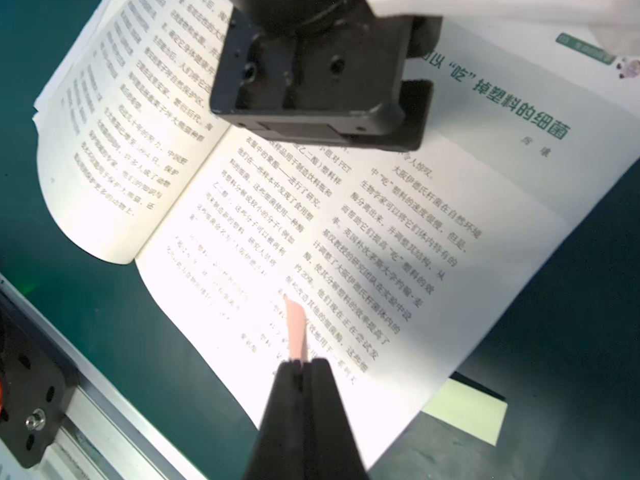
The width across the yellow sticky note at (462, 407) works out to 2.0 cm.
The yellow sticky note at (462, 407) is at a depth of 16.4 cm.
